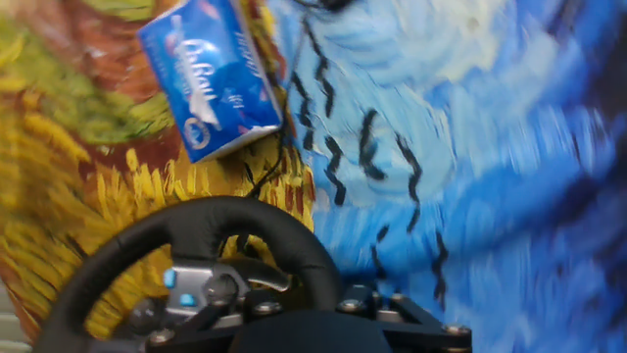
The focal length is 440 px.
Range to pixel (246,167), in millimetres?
459 millimeters
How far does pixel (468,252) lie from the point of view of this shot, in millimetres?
409 millimeters
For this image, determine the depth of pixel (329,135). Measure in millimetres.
426 millimeters
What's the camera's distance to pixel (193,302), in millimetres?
346 millimeters
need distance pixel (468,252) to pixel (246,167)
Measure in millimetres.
233 millimeters
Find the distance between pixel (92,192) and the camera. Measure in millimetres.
519 millimeters
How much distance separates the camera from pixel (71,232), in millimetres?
535 millimeters
